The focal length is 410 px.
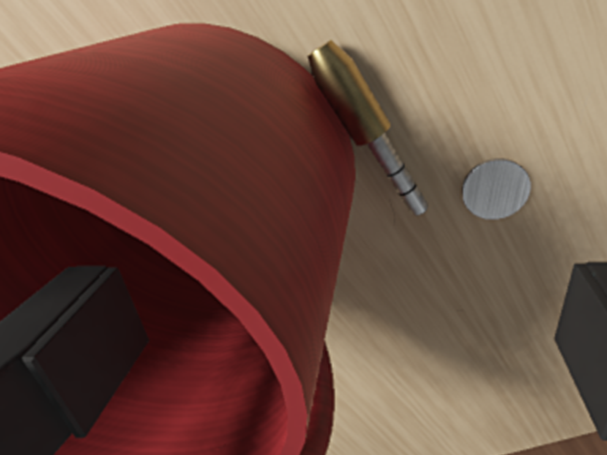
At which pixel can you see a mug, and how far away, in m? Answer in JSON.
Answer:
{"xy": [166, 172], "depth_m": 0.055}

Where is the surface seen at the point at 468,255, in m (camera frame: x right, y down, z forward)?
(0.060, 0.010, 0.138)

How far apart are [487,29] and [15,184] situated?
0.127m

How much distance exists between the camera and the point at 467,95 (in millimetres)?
109

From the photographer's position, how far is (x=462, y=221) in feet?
0.432

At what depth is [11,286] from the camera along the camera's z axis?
0.116 metres

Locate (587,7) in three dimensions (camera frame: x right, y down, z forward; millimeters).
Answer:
(72, -57, 90)

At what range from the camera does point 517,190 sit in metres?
0.119

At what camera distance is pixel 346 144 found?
11.8 cm

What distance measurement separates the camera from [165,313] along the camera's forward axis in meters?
0.139

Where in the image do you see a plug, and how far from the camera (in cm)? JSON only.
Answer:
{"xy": [362, 117], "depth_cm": 10.8}

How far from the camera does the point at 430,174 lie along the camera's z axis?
125mm

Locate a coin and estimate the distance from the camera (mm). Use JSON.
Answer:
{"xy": [495, 188], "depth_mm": 120}

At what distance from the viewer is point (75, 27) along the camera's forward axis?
0.124 metres
